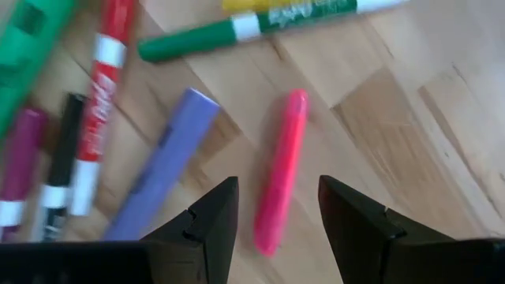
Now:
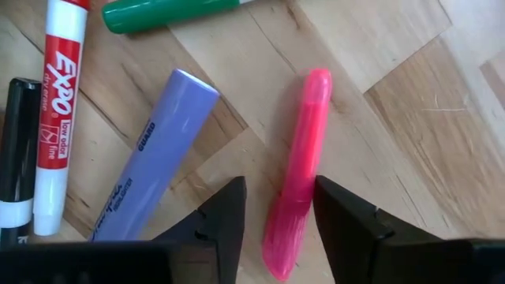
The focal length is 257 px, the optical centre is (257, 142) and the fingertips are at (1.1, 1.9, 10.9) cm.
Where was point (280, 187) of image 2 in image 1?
[267, 181]
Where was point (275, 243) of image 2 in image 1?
[263, 226]
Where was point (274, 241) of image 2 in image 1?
[262, 225]
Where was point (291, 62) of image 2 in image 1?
[276, 85]
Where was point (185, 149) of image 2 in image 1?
[193, 148]
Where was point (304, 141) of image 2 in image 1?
[287, 144]
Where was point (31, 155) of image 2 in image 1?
[73, 150]
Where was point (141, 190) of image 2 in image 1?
[157, 182]
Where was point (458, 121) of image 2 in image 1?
[404, 131]
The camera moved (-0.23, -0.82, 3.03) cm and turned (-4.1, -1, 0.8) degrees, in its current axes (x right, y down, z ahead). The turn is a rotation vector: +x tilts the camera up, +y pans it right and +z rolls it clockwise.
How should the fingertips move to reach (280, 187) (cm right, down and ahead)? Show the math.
Match in image 1: (267, 181)
Lens distortion: small
Corrected for the turn = (267, 181) rotated by (4.1, 1, -0.8) degrees = (272, 162)
Disparity in y = 162 − 187 = -25 px
Pixels from centre = 162 − 142 = 20 px
Depth = (focal length × move down − pixels from centre × move ahead) ÷ disparity = (257 × (-0.82) − 20 × 3.03) ÷ (-25) = (-210.74 − 60.6) ÷ (-25) = -271.34 ÷ (-25) = 10.9 cm
Right of the camera = (x − centre x) × depth ÷ focal length = (280 − 257) × 10.9 ÷ 257 = 1.0 cm
Down from the camera = (y − centre y) × depth ÷ focal length = (187 − 142) × 10.9 ÷ 257 = 1.9 cm
From the fingertips = (right, down, depth) − fingertips = (1.0, 1.9, 10.9) − (1.1, 1.9, 10.9) = (-0.1, 0.0, 0.0) cm
Between the fingers? yes
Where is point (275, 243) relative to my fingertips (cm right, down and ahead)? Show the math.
Match in image 1: (263, 226)
Lens distortion: small
Corrected for the turn = (263, 226) rotated by (4.1, 1, -0.8) degrees = (268, 206)
Disparity in y = 206 − 243 = -37 px
Pixels from centre = 206 − 142 = 64 px
Depth = (focal length × move down − pixels from centre × move ahead) ÷ disparity = (257 × (-0.82) − 64 × 3.03) ÷ (-37) = (-210.74 − 193.92) ÷ (-37) = -404.66 ÷ (-37) = 10.9 cm
Right of the camera = (x − centre x) × depth ÷ focal length = (275 − 257) × 10.9 ÷ 257 = 0.8 cm
Down from the camera = (y − centre y) × depth ÷ focal length = (243 − 142) × 10.9 ÷ 257 = 4.3 cm
From the fingertips = (right, down, depth) − fingertips = (0.8, 4.3, 10.9) − (1.1, 1.9, 10.9) = (-0.3, 2.4, 0.0) cm
Between the fingers? no
